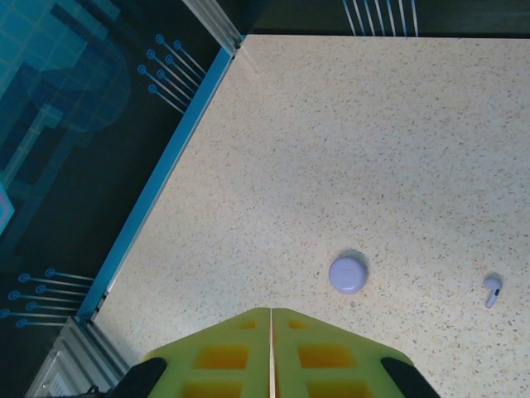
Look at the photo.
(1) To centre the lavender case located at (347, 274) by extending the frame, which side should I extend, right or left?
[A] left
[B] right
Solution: B
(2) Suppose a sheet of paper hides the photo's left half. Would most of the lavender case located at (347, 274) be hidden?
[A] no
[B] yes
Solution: A
